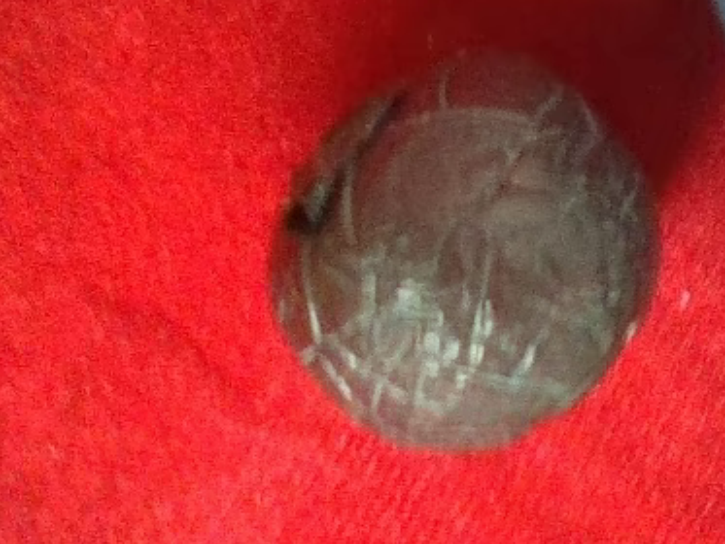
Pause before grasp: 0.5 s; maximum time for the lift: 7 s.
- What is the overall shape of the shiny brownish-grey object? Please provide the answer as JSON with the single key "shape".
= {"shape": "round"}
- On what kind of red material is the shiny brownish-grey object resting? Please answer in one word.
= Fabric
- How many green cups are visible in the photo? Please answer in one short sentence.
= There are no green cups visible in the photo.
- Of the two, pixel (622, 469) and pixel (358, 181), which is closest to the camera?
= pixel (358, 181)
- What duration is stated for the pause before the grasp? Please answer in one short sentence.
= The pause before the grasp is stated as 0.5 s.
